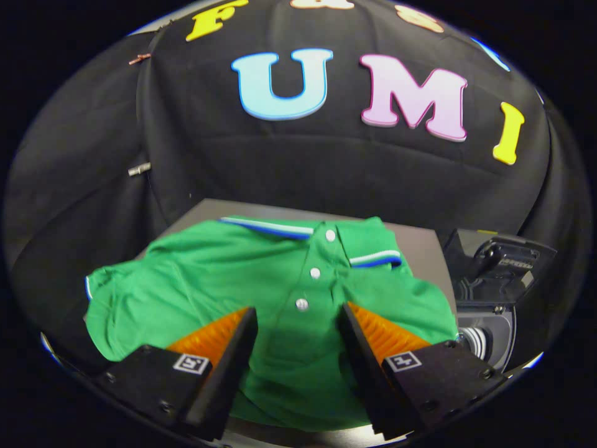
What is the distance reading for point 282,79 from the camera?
0.473m

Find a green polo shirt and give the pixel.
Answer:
[245, 286]

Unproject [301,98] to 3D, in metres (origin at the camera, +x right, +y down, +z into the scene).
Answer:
(0.008, -0.440, 0.510)

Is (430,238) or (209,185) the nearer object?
(430,238)

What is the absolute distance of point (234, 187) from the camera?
753mm

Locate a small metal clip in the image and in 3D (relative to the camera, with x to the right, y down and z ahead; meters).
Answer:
(140, 168), at (-0.618, -0.259, 0.590)

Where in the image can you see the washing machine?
(487, 292)

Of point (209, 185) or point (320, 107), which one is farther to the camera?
point (209, 185)

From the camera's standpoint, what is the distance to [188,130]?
1.997 feet

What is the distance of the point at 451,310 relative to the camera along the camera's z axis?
133 mm

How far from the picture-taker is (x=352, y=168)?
2.091 ft

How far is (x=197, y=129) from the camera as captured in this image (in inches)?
23.87

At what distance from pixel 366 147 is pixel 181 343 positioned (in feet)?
2.222

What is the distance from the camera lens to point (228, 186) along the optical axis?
753 mm

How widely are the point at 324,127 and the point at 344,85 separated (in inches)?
6.98

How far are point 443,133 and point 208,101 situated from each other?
79.2cm

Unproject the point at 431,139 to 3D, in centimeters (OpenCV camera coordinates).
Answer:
(42.8, -31.9, 50.1)

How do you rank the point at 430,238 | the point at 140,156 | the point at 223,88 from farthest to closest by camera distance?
the point at 140,156
the point at 223,88
the point at 430,238

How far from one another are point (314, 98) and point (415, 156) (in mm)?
382

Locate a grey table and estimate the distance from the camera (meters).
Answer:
[426,249], 0.211 meters

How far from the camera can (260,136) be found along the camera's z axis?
0.610 metres
